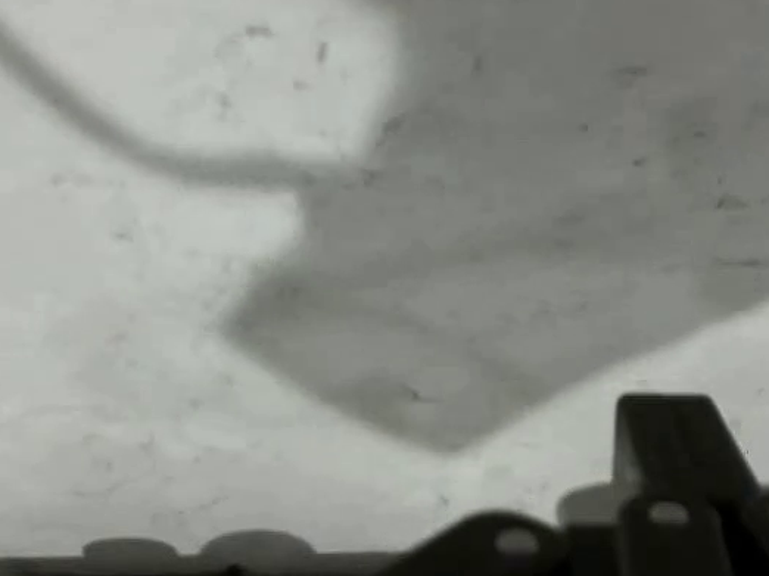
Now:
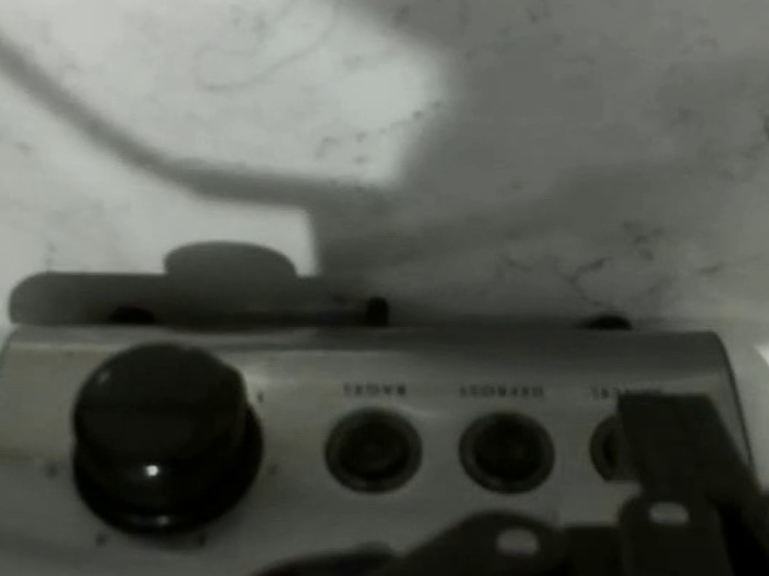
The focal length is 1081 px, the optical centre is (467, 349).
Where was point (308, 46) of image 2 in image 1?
[129, 473]
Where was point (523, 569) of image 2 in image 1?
on the gripper
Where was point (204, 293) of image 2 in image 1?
out of view
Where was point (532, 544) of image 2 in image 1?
on the gripper
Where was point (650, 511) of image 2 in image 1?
on the gripper
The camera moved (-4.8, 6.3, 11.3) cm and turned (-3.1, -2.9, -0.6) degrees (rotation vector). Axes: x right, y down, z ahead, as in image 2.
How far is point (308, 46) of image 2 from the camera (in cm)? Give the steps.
In image 1: (129, 473)
Lens distortion: small
Corrected for the turn = (129, 473) rotated by (3.1, 2.9, 0.6) degrees = (189, 410)
Disparity in y = 410 - 46 = 364 px
Pixels from centre = 410 - 349 = 61 px
Depth = (focal length · move down - pixels from centre · move ahead) / disparity = (1081 · 6.3 - 61 · 11.3) / 364 = (6810.3 - 689.3) / 364 = 6121 / 364 = 16.8 cm
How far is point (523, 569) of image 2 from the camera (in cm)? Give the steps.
In image 1: it moves with the camera, so can't triangulate
Depth by eye ≈ 11.5 cm
